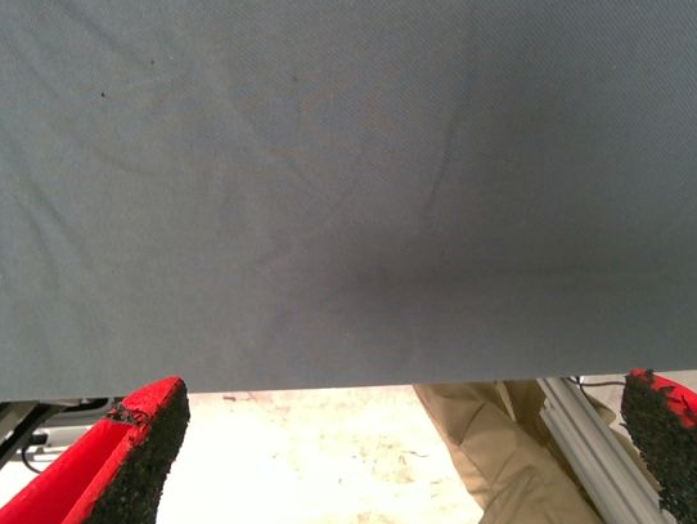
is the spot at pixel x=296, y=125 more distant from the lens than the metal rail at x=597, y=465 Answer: nope
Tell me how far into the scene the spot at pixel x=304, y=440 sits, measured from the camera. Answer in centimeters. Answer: 139.1
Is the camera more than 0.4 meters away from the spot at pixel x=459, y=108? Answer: nope
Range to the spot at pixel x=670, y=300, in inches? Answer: 8.9
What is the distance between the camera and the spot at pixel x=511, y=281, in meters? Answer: 0.211
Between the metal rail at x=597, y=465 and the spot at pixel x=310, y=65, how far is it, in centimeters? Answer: 73.2
